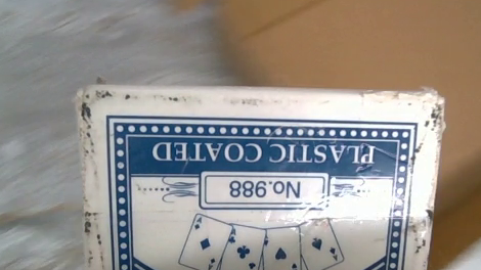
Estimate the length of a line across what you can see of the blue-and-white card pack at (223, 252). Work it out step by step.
Actual span ≈ 6.1 cm
Endpoints: (85, 252), (427, 252)
Apparent span = 427 − 85 = 342 px
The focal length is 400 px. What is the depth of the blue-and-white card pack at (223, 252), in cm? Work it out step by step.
Distance from the camera = focal length × actual span ÷ apparent span = 400 × 6.1 ÷ 342 = 7.1 cm
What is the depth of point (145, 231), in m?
0.07
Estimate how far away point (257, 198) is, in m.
0.07
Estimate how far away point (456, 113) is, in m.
0.27
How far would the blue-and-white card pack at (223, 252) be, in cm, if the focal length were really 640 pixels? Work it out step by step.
Distance from the camera = focal length × actual span ÷ apparent span = 640 × 6.1 ÷ 342 = 11.4 cm
